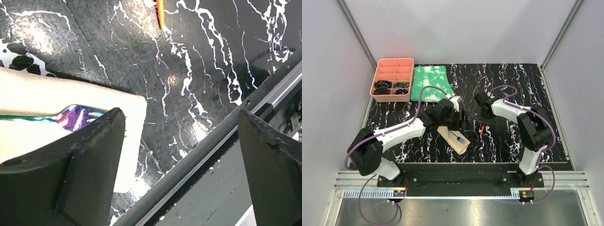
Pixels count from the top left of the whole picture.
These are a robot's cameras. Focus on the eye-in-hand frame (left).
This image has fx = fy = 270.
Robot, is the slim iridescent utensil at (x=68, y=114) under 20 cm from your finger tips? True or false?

true

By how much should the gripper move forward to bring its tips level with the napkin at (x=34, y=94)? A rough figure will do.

4 cm

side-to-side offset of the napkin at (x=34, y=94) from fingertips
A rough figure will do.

11 cm left

